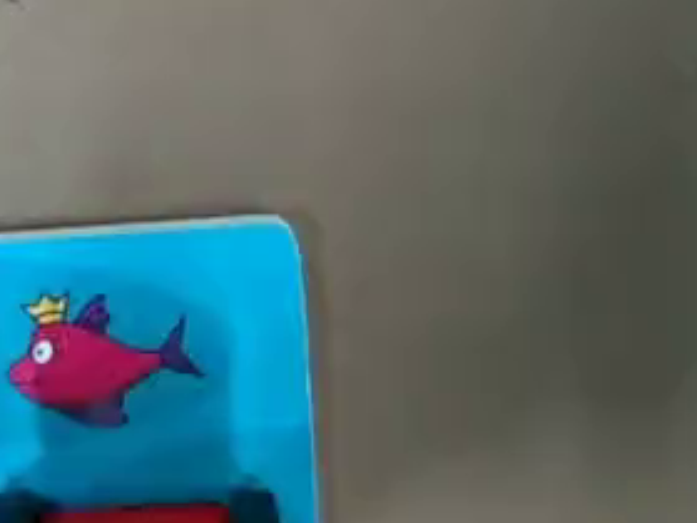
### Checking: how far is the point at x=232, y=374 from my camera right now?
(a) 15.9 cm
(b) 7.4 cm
a

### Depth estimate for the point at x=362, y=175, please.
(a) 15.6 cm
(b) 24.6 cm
a

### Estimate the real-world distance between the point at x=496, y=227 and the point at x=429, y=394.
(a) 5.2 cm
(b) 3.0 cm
b

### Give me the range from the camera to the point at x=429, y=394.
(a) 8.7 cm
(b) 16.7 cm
b

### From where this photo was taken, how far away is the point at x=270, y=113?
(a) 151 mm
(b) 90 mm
a

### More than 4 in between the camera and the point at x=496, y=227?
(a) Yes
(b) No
a

